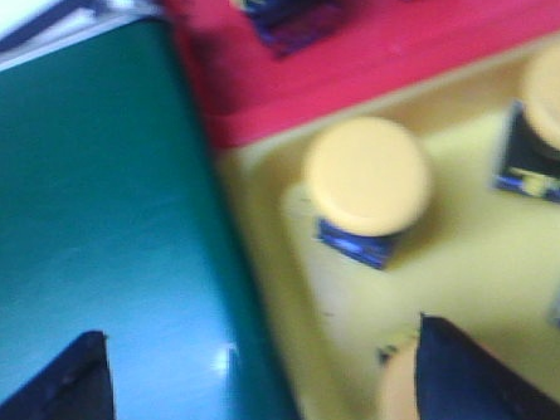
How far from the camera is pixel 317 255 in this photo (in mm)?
266

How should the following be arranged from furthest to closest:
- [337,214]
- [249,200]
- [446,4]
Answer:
[446,4], [249,200], [337,214]

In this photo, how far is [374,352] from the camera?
0.256m

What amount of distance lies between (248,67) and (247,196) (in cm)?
7.5

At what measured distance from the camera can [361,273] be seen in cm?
26.3

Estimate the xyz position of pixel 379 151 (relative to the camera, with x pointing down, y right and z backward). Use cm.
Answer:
(-1.8, 3.1, -19.4)

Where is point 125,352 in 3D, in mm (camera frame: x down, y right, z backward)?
(46, -50, -199)

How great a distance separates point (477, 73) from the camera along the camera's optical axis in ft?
0.806

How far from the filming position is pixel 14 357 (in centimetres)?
20.3

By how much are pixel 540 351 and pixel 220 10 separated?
0.205 m

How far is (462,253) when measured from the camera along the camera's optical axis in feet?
0.851

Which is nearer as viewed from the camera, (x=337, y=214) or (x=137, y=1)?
(x=337, y=214)

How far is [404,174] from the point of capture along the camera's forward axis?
19.2 centimetres

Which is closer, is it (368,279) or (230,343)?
(230,343)

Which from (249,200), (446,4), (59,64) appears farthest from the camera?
(446,4)

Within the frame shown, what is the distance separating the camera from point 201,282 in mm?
201

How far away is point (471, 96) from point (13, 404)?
0.218 meters

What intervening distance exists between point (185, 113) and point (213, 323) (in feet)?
0.241

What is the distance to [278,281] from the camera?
0.799 ft

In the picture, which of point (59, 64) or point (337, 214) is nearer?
point (337, 214)

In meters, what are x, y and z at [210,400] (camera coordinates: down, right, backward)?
(0.059, -0.021, -0.192)

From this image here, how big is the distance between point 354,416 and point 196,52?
0.177 metres

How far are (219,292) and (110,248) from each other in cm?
4.1
